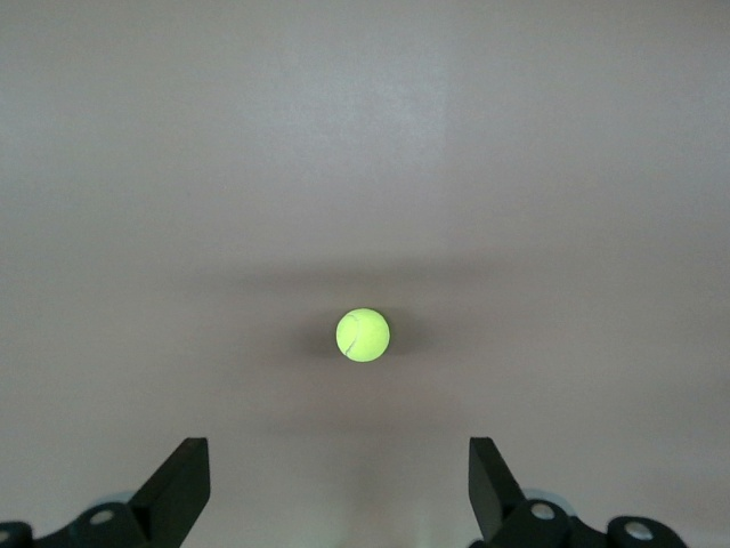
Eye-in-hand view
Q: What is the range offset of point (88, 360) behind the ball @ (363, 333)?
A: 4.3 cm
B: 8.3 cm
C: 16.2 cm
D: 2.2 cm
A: B
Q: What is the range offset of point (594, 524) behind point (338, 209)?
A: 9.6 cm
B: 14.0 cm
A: A
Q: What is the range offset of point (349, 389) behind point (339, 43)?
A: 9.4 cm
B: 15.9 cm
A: A
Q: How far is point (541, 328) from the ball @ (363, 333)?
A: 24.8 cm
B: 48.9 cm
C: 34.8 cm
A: A
